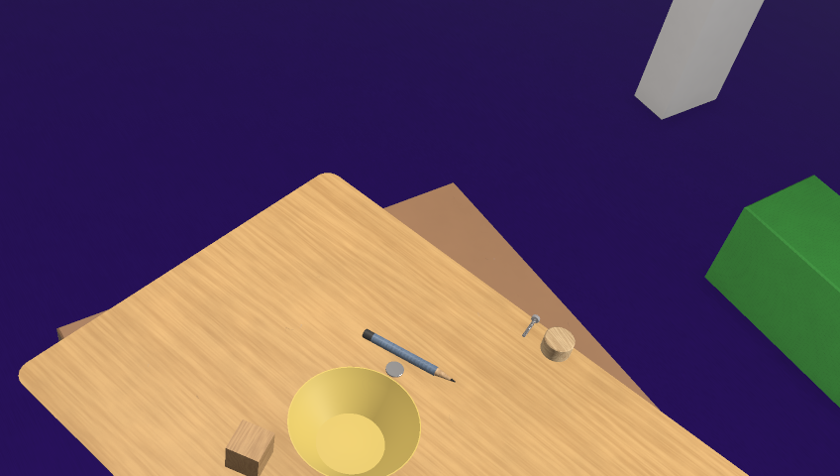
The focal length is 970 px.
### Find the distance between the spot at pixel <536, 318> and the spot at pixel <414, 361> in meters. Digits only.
0.156

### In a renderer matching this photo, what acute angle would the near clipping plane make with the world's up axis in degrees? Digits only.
46

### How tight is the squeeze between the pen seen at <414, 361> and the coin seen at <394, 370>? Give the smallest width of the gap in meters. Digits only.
0.005

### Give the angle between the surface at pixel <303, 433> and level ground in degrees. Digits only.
52

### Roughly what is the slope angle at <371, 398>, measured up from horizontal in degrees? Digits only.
52

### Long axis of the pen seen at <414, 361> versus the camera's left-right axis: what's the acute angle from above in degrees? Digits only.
28

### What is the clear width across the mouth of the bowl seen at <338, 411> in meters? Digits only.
0.123

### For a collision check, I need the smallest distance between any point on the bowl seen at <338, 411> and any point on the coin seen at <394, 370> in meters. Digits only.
0.050

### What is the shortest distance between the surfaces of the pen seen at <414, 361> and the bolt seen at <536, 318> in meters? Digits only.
0.103

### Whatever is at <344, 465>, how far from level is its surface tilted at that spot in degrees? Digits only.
0

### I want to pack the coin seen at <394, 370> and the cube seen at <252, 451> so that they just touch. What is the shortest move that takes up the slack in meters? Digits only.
0.147

